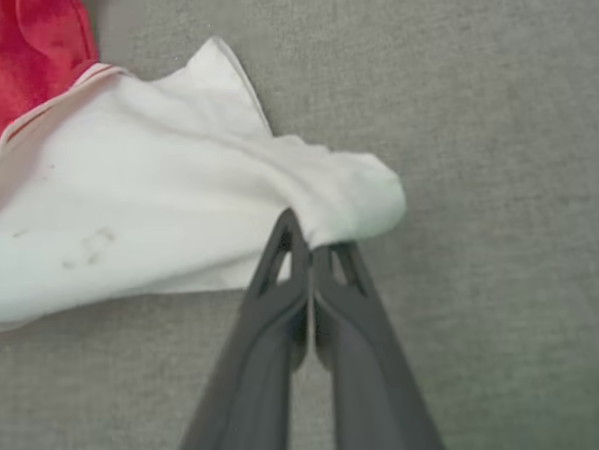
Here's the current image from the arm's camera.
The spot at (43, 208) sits 167 millimeters from the camera.
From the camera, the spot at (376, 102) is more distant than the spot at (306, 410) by 30 millimeters.
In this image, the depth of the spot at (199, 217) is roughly 141 millimeters.
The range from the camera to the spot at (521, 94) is 149 millimeters.
